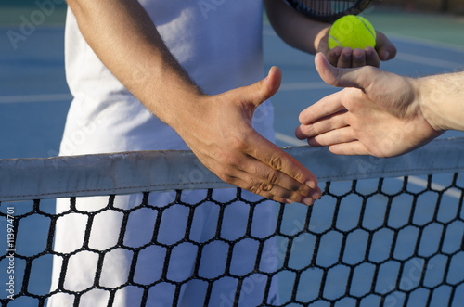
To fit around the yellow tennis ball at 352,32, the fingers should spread 0.2 ft.
